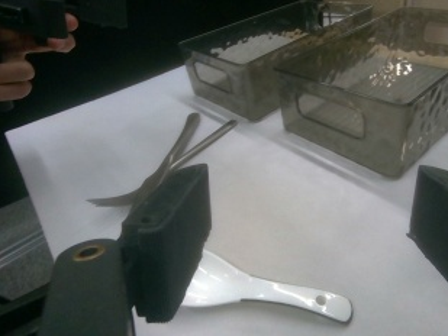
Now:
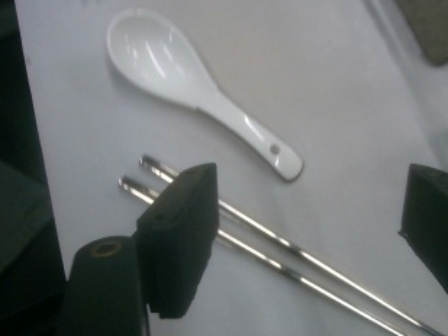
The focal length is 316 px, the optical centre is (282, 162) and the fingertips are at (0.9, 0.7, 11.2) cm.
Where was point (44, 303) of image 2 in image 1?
out of view
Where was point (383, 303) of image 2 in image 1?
out of view
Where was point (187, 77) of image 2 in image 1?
[223, 279]
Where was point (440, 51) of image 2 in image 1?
[393, 167]
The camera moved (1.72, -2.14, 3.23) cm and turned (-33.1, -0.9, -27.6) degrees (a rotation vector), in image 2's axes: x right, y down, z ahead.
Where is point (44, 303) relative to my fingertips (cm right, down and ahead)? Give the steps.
Same point in image 1: out of view, so can't triangulate
Estimated depth: about 19.5 cm
Right of the camera: about -14.8 cm
Down from the camera: about 8.8 cm
Offset = (right, down, depth) - fingertips = (-14.8, 8.8, 19.5) - (0.9, 0.7, 11.2) = (-15.7, 8.1, 8.3) cm
Between the fingers? no
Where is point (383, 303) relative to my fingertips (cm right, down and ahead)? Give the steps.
Same point in image 1: out of view, so can't triangulate
Estimated depth: about 17.2 cm
Right of the camera = (x - centre x) * depth / focal length = (383 - 282) * 17.2 / 316 = 5.5 cm
Down from the camera = (y - centre y) * depth / focal length = (303 - 162) * 17.2 / 316 = 7.7 cm
Offset = (right, down, depth) - fingertips = (5.5, 7.7, 17.2) - (0.9, 0.7, 11.2) = (4.6, 7.0, 6.0) cm
Between the fingers? no
